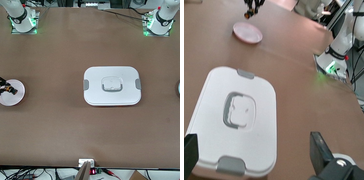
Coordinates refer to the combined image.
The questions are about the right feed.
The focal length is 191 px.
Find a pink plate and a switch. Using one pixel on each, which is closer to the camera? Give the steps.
Pink plate: at (248, 34), depth ≈ 113.4 cm
Switch: at (248, 14), depth ≈ 95.1 cm
Comparison: 95.1 < 113.4
Closer to the camera: switch
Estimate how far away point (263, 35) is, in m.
1.236
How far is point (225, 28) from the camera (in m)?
1.105
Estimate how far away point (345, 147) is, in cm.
83.3
